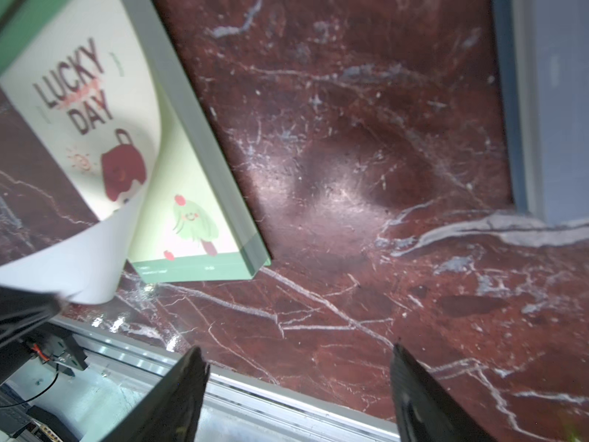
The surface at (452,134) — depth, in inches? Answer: About 3.6 inches.
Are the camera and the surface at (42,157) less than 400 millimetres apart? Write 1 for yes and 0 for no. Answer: 1
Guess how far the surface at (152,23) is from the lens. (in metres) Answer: About 0.098 metres.
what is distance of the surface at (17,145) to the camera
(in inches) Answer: About 6.4 inches.
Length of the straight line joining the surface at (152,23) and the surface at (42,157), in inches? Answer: About 5.2 inches.
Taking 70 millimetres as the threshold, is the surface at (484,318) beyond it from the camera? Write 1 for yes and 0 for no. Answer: 1
